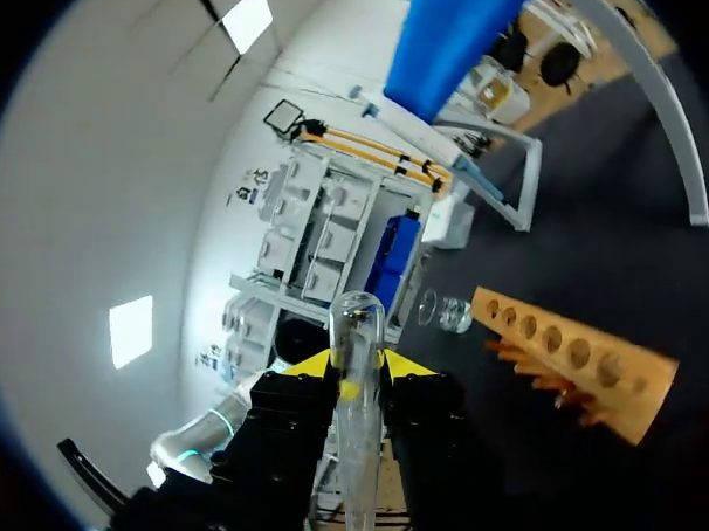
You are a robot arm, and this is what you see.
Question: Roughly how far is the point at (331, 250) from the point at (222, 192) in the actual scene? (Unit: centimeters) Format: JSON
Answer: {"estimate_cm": 150.8}

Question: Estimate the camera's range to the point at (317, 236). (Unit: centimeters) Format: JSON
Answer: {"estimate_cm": 222.3}

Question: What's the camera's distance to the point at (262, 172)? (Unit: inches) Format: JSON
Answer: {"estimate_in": 89.4}

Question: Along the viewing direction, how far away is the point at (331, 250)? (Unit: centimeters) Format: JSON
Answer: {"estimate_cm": 174.6}

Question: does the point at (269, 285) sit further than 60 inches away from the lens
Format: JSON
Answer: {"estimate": true}

